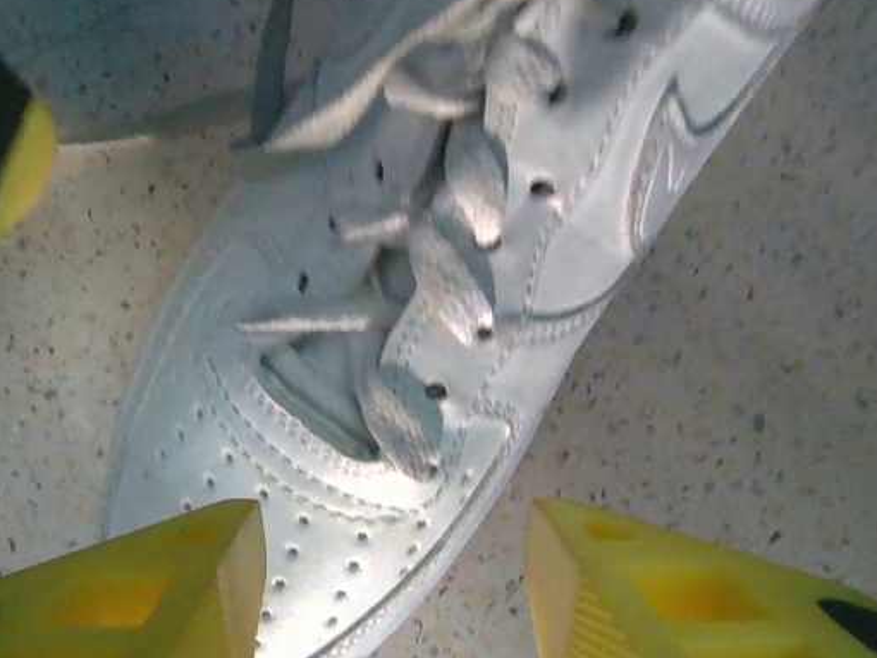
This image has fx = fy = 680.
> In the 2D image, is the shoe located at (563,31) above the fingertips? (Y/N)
Y.
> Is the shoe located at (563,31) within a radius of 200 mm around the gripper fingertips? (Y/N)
Y.
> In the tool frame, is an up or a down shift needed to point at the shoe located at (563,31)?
Up.
